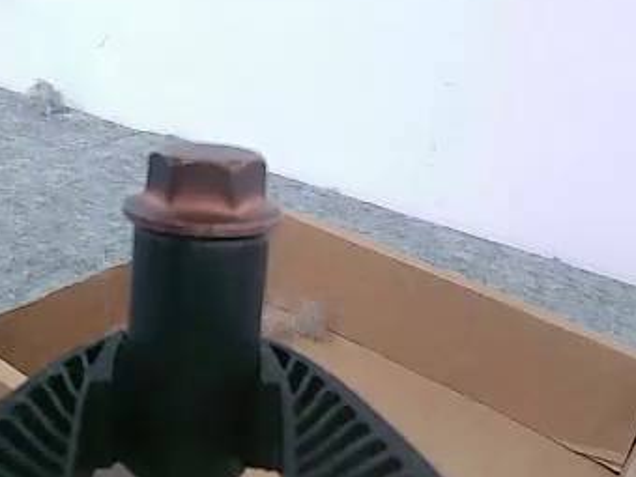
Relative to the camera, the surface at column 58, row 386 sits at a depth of 10.7 cm.
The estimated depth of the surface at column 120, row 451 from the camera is 11.6 cm.
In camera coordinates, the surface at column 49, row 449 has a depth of 9.5 cm.
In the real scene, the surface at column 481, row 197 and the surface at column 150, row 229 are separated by 39.1 cm, point to point.
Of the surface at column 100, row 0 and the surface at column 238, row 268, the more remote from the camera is the surface at column 100, row 0.
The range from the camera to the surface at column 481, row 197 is 48.0 cm.
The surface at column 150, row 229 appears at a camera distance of 10.6 cm.
